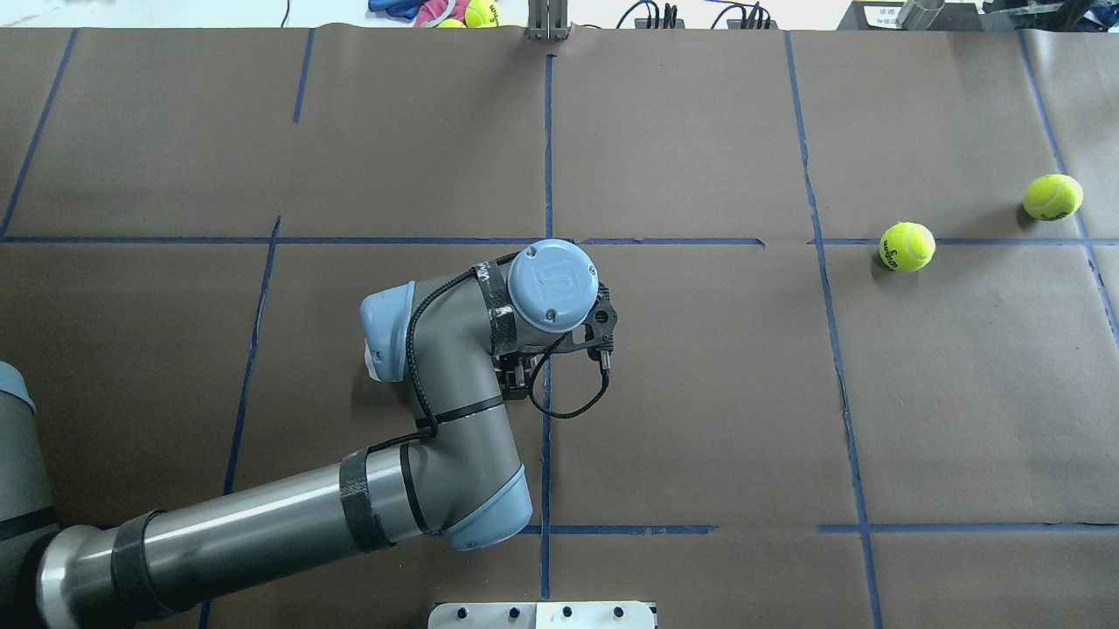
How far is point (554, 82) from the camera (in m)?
0.99
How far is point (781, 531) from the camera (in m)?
0.76
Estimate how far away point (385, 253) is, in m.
0.89
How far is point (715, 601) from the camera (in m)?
0.73
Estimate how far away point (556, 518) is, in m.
0.76
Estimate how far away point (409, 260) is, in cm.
88.6
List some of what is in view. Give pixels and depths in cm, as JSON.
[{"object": "yellow tennis ball", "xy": [1054, 196], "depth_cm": 87.1}, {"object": "yellow tennis ball", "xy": [904, 246], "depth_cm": 83.6}, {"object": "small metal cup", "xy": [913, 15], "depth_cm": 108.0}, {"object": "aluminium frame post", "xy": [547, 19], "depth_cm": 99.2}, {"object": "blue and pink cloth", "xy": [427, 14], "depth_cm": 116.6}]
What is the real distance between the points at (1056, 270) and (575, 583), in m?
0.82
